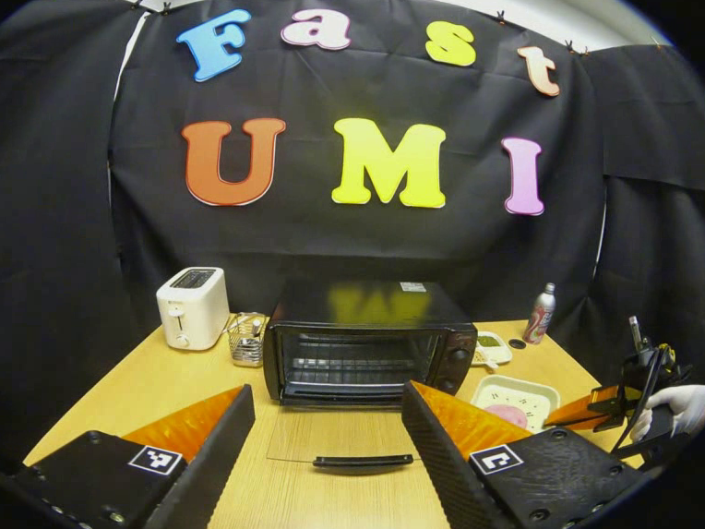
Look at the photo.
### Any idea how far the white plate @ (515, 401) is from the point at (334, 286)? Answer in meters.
Roughly 0.448 m in a straight line.

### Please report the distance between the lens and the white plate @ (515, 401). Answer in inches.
Approximately 17.6 in.

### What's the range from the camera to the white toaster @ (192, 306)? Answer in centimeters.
Close to 53.4 cm.

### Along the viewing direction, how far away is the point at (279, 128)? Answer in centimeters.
About 73.6 cm.

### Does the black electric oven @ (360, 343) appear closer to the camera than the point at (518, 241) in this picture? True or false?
True

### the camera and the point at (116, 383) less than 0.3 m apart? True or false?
False

